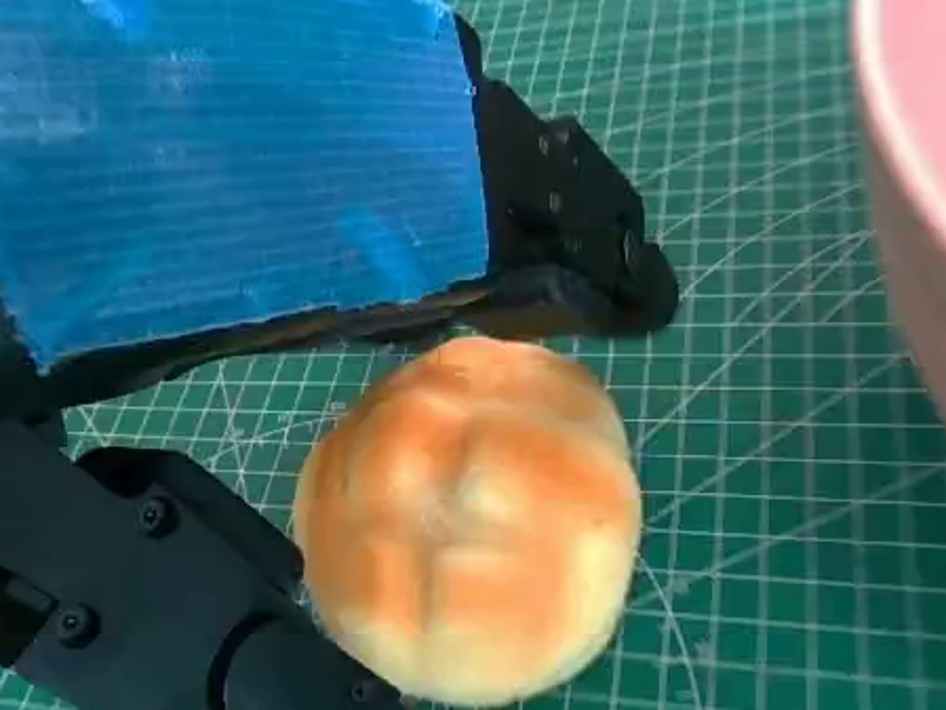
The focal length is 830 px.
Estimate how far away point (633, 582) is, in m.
0.182
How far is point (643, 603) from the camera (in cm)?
17.9
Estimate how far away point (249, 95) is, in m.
0.062
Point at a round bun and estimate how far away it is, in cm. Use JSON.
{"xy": [470, 517], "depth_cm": 15.0}
